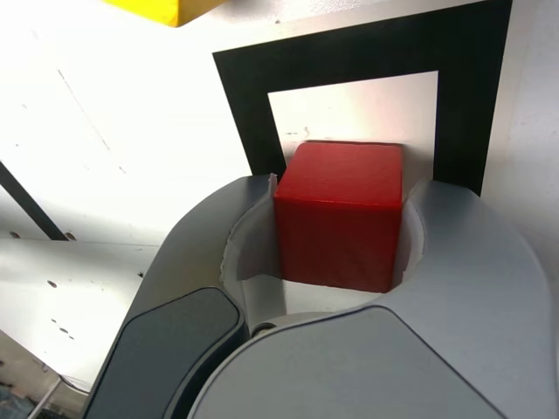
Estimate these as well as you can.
Is the red cube small enough across to fit a 0.02 m opening? -> No
Along whichever side is longest, how long is the red cube in m? Reply in plain English. -> The estimated length of the red cube is 0.054 m.
